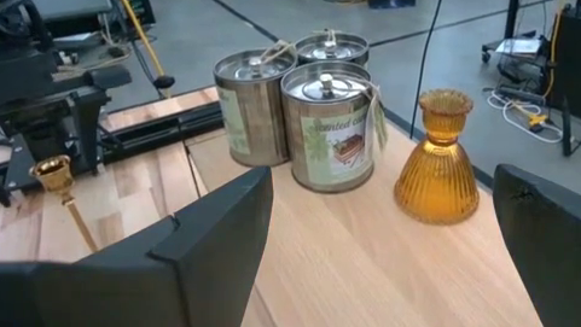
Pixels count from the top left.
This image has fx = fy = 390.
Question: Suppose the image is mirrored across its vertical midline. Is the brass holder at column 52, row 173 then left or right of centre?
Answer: right

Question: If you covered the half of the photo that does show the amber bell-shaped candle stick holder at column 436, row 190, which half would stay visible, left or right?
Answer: left

